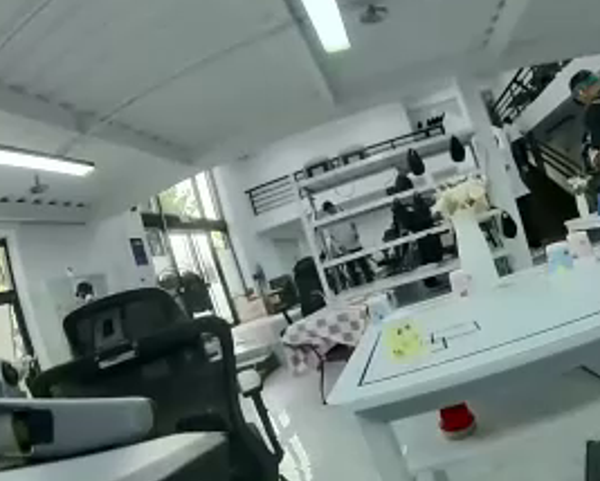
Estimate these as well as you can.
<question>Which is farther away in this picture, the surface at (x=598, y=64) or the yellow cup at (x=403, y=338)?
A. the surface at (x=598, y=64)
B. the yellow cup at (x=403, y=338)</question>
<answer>A</answer>
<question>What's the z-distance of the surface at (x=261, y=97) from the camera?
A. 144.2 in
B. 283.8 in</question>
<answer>A</answer>
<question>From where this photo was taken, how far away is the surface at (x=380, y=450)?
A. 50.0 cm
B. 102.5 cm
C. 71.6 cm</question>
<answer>A</answer>
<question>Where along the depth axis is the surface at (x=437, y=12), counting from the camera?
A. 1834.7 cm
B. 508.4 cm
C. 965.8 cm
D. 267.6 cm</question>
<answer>D</answer>
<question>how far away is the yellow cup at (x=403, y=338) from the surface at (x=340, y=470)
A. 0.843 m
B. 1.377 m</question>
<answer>B</answer>
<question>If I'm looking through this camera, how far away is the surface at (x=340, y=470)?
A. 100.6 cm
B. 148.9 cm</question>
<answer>B</answer>
